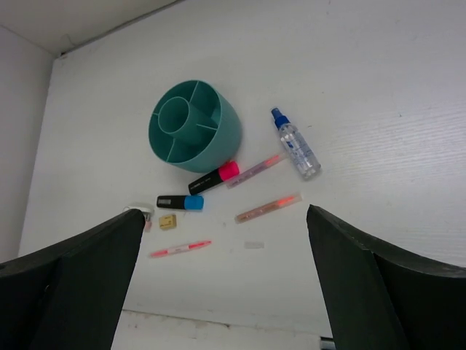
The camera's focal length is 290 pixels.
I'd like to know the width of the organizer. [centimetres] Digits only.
16.2
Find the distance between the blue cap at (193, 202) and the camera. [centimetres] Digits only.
52.2
